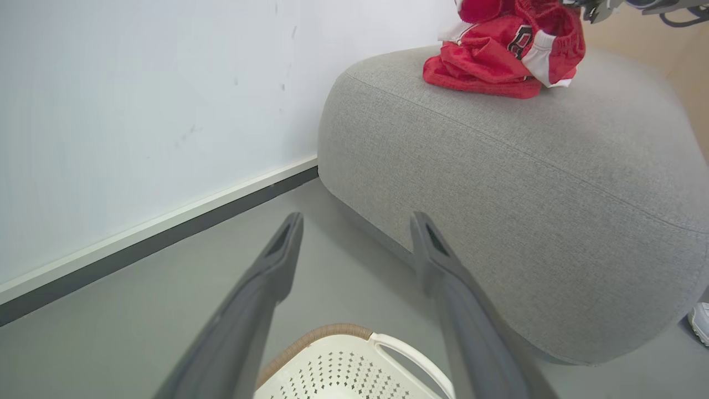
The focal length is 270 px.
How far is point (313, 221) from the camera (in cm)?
61.5
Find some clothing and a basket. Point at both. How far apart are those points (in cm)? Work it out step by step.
Clothing: pixel (513, 50), depth ≈ 31.3 cm
Basket: pixel (335, 364), depth ≈ 32.7 cm
Offset across the image ≈ 43.8 cm
Depth offset = 32.7 − 31.3 = 1.4 cm
Total distance = √(offset across the image² + depth offset²) = √(43.8² + 1.4²) = 43.8 cm
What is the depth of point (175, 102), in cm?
40.3
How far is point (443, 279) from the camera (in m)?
0.085
